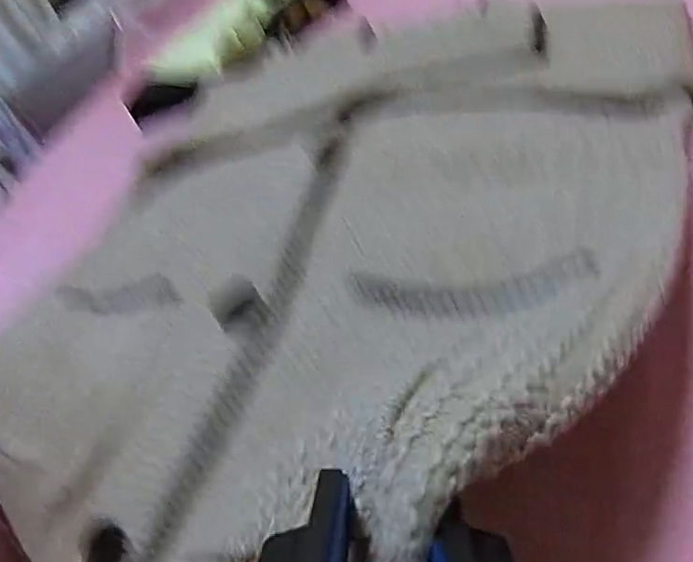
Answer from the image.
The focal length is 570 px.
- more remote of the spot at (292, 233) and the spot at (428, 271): the spot at (292, 233)
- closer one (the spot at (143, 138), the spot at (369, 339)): the spot at (369, 339)
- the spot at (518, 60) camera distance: 418 mm
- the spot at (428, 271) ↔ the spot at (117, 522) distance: 203 mm
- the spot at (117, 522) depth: 257 mm
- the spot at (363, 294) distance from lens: 284 mm
